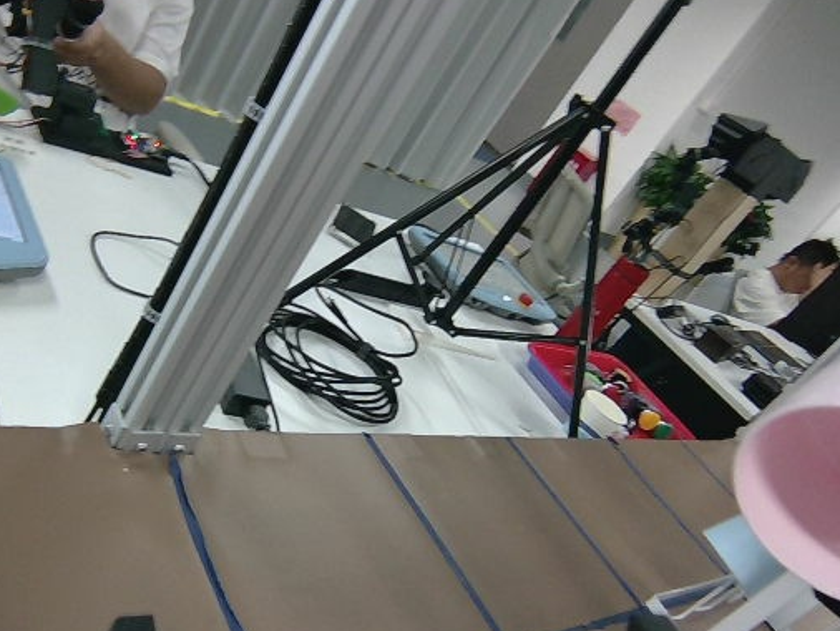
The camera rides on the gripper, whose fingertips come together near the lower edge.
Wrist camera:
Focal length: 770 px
Question: How far forward is the pink cup, measured from the fingertips along where the gripper points?
a. 20 cm
b. 43 cm
c. 94 cm
d. 9 cm
Answer: a.

Question: Where does the pink cup sit, left or right, with respect to the gripper?
a. right
b. left
Answer: a.

